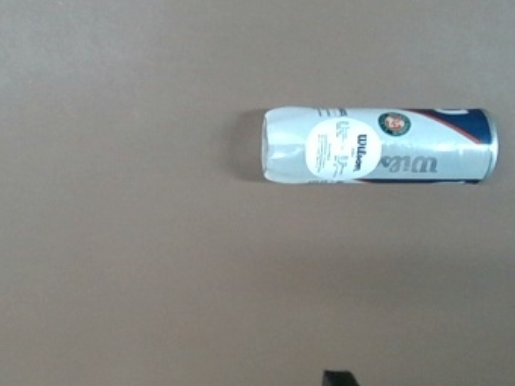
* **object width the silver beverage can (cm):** 7
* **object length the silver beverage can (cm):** 22
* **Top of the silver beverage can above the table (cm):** 7
